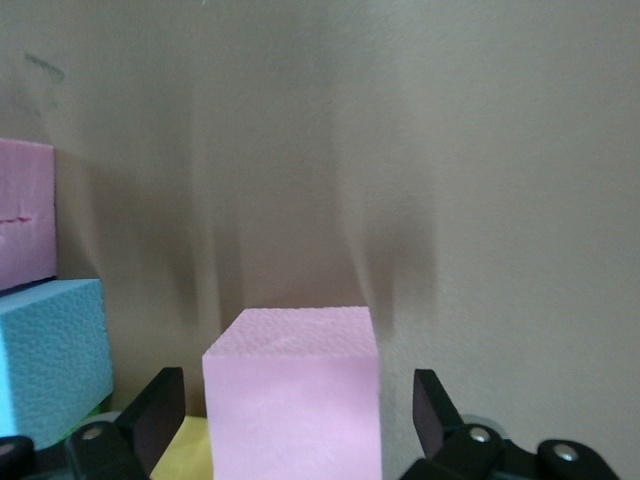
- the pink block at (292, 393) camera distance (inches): 5
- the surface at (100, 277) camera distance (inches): 7
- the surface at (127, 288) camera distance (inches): 7
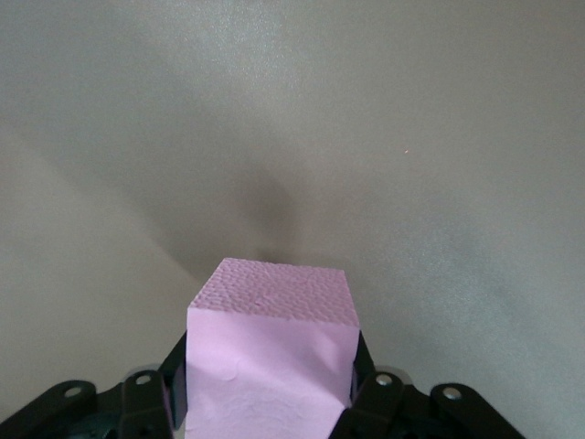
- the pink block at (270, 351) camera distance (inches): 5
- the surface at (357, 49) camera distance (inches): 8
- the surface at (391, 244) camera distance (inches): 9
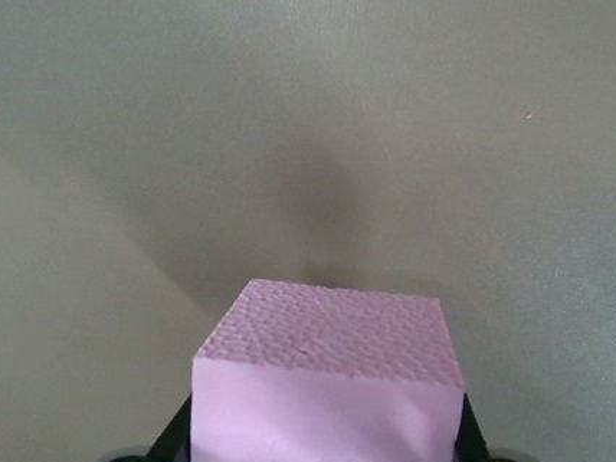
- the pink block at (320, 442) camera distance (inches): 5
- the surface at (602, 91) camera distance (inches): 8
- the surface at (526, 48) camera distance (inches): 8
